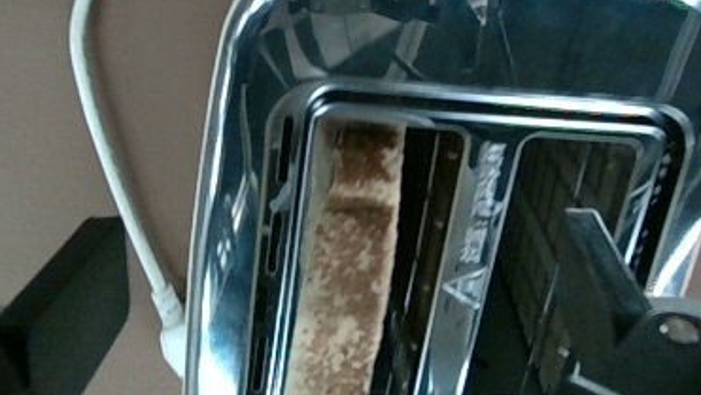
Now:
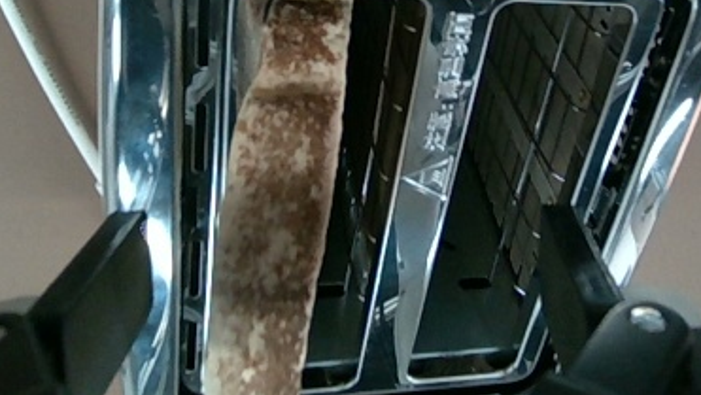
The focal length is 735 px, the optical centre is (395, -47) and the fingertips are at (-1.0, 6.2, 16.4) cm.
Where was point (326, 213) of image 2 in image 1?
[383, 304]
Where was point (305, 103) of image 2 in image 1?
[368, 213]
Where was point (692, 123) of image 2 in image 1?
[697, 248]
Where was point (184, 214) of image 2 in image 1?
[256, 311]
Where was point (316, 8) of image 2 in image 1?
[376, 136]
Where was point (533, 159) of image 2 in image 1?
[559, 278]
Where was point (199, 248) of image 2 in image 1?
[264, 344]
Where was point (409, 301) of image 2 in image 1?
out of view
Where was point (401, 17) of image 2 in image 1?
[443, 147]
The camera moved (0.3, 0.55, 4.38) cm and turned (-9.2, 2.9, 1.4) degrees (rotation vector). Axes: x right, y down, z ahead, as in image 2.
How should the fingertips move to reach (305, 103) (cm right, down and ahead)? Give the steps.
Match in image 1: (368, 213)
Lens distortion: small
With the camera's turn undone = (368, 213) rotated by (9.2, -2.9, -1.4) degrees = (337, 88)
Shift in x = 337 − 305 = 32 px
Pixels from centre = 337 − 395 = -58 px
Depth = (focal length × move right − pixels from centre × move ahead) / shift = (735 × 0.3 − (-58) × 4.38) / 32 = (220.5 − (-254.04)) / 32 = 474.54 / 32 = 14.8 cm
Right of the camera = (x − centre x) × depth / focal length = (305 − 395) × 14.8 / 735 = -1.8 cm
Down from the camera = (y − centre y) × depth / focal length = (103 − (-47)) × 14.8 / 735 = 3.0 cm
Offset = (right, down, depth) − fingertips = (-1.8, 3.0, 14.8) − (-1.0, 6.2, 16.4) = (-0.8, -3.2, -1.6) cm
If I closed now, would that point be between the fingertips? no
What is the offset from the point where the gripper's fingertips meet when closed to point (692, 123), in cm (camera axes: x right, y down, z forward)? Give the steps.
Match in image 1: (697, 248)
Lens distortion: small
With the camera's turn undone = (697, 248) rotated by (9.2, -2.9, -1.4) degrees = (646, 108)
Shift in x = 646 − 692 = -46 px
Pixels from centre = 646 − 395 = 251 px
Depth = (focal length × move right − pixels from centre × move ahead) / shift = (735 × 0.3 − 251 × 4.38) / (-46) = (220.5 − 1099.38) / (-46) = -878.88 / (-46) = 19.1 cm
Right of the camera = (x − centre x) × depth / focal length = (692 − 395) × 19.1 / 735 = 7.7 cm
Down from the camera = (y − centre y) × depth / focal length = (123 − (-47)) × 19.1 / 735 = 4.4 cm
Offset = (right, down, depth) − fingertips = (7.7, 4.4, 19.1) − (-1.0, 6.2, 16.4) = (8.7, -1.8, 2.7) cm
If I closed now, would that point be between the fingertips? no
